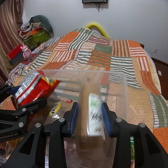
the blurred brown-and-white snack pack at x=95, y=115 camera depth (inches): 4.0
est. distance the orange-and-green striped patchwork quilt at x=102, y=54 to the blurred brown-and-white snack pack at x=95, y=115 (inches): 15.6
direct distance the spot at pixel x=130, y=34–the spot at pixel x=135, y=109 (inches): 56.7
